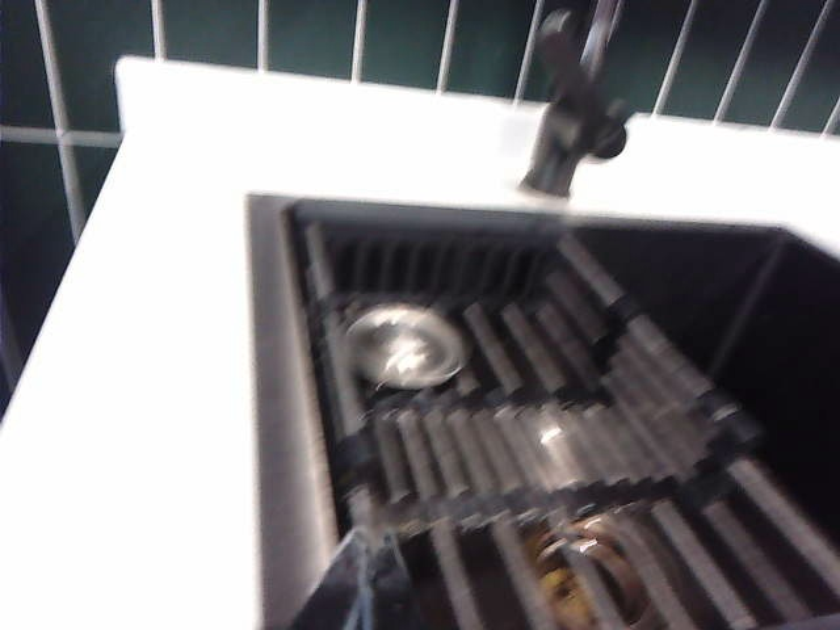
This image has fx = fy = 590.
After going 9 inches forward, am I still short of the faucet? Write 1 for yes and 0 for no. 1
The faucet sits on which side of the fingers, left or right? Right, no doubt.
